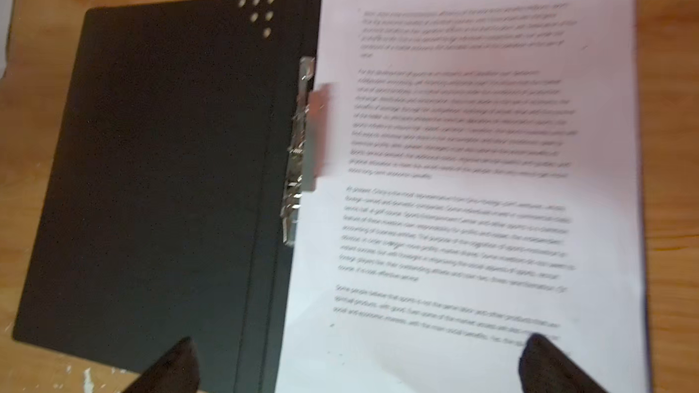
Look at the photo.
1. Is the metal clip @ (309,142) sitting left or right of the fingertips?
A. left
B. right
A
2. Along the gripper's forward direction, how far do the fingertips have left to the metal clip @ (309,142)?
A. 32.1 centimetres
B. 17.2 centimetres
B
